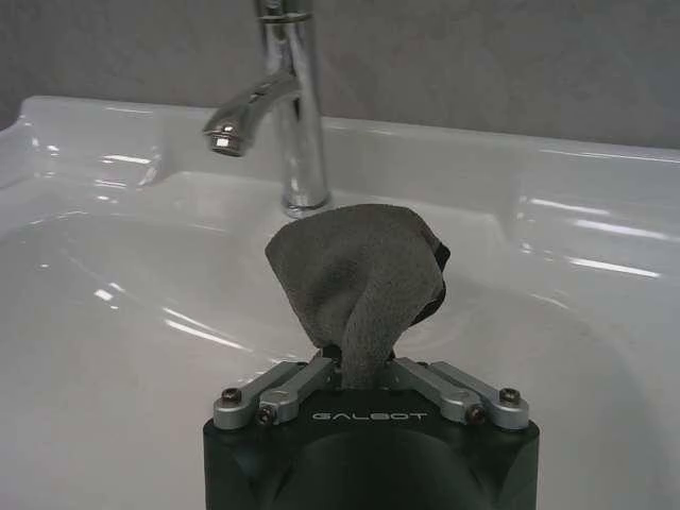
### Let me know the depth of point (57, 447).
32.9cm

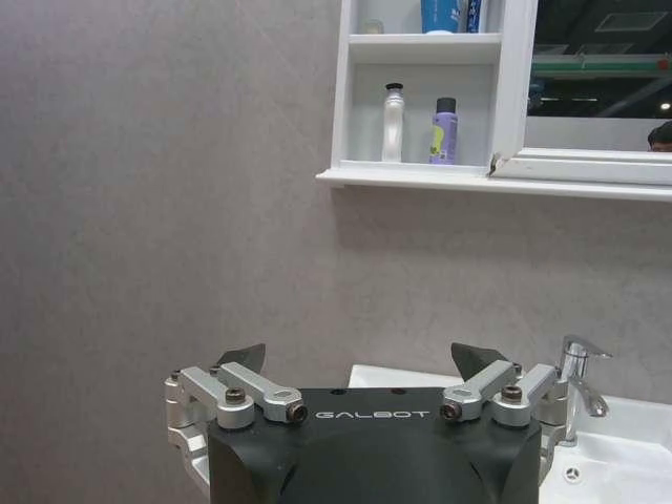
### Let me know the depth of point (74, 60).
94.9cm

